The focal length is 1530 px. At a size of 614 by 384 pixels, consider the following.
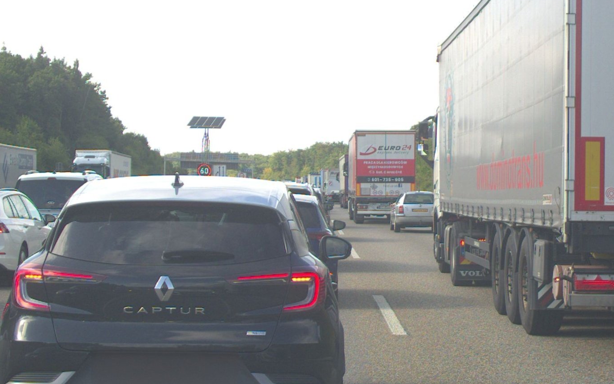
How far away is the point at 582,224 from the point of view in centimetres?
1263

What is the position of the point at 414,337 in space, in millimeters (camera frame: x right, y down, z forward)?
(1092, 1460, 15485)

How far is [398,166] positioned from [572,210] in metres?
51.5

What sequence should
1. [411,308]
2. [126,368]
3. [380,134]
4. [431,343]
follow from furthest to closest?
[380,134] → [411,308] → [431,343] → [126,368]

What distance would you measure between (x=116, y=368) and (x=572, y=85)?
22.2 feet

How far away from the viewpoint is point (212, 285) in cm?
734

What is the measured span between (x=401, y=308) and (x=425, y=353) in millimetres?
5457

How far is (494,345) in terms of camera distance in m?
14.9

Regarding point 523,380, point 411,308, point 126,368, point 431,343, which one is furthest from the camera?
point 411,308

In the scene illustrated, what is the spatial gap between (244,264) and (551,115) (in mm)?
6261

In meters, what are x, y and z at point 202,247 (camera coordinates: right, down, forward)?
(-0.51, 0.27, 7.57)

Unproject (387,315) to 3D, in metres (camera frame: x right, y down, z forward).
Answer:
(0.96, 1.46, 18.31)

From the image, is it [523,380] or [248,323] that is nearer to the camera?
[248,323]

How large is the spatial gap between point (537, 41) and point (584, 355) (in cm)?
334

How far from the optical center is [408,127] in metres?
64.3

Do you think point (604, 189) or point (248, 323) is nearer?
point (248, 323)

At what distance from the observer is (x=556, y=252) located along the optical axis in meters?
14.5

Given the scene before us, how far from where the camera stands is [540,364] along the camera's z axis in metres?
13.2

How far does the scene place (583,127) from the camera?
12.6 metres

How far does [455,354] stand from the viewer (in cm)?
1394

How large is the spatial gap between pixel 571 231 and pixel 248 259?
617 centimetres

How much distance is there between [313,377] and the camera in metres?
7.34

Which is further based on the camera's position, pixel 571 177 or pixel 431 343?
pixel 431 343
